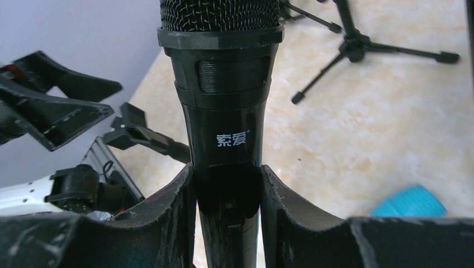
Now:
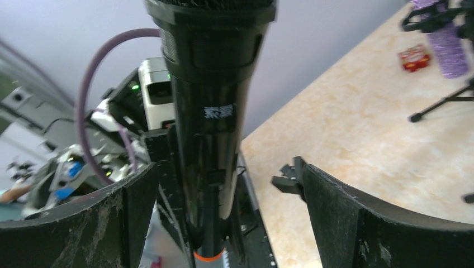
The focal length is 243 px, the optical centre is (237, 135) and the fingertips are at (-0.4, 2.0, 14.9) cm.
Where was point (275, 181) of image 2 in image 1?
[108, 139]
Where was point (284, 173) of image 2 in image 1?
[115, 127]
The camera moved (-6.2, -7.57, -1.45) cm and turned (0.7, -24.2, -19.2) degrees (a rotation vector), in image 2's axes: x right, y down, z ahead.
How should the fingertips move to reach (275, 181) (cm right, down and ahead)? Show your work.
Match in image 1: (108, 139)
Lens distortion: small
Without the rotation = (108, 139) rotated by (-0.7, 24.2, 19.2) degrees = (224, 120)
Parallax in y = 120 − 181 = -61 px
Pixels from centre = 120 − 135 = -15 px
Depth = (focal length × move down − pixels from centre × move ahead) ÷ parallax = (243 × (-7.57) − (-15) × (-1.45)) ÷ (-61) = (-1839.51 − 21.75) ÷ (-61) = -1861.26 ÷ (-61) = 30.5 cm
Right of the camera = (x − centre x) × depth ÷ focal length = (275 − 237) × 30.5 ÷ 243 = 4.8 cm
Down from the camera = (y − centre y) × depth ÷ focal length = (181 − 135) × 30.5 ÷ 243 = 5.8 cm
From the fingertips = (right, down, depth) − fingertips = (4.8, 5.8, 30.5) − (-0.4, 2.0, 14.9) = (5.2, 3.8, 15.6) cm
Between the fingers? no
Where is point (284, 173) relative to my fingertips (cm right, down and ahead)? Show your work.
Match in image 1: (115, 127)
Lens distortion: small
Without the rotation = (115, 127) rotated by (-0.7, 24.2, 19.2) degrees = (233, 111)
Parallax in y = 111 − 173 = -62 px
Pixels from centre = 111 − 135 = -24 px
Depth = (focal length × move down − pixels from centre × move ahead) ÷ parallax = (243 × (-7.57) − (-24) × (-1.45)) ÷ (-62) = (-1839.51 − 34.8) ÷ (-62) = -1874.31 ÷ (-62) = 30.2 cm
Right of the camera = (x − centre x) × depth ÷ focal length = (284 − 237) × 30.2 ÷ 243 = 5.8 cm
Down from the camera = (y − centre y) × depth ÷ focal length = (173 − 135) × 30.2 ÷ 243 = 4.7 cm
From the fingertips = (right, down, depth) − fingertips = (5.8, 4.7, 30.2) − (-0.4, 2.0, 14.9) = (6.2, 2.7, 15.3) cm
Between the fingers? no
